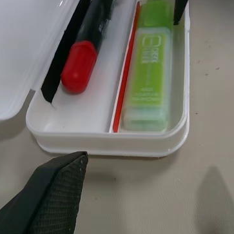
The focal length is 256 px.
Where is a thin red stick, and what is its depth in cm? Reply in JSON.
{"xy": [125, 78], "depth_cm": 15.4}
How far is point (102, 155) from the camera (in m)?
0.152
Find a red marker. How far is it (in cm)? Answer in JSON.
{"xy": [78, 67], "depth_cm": 15.8}
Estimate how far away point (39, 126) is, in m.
0.150
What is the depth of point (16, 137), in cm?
16.2
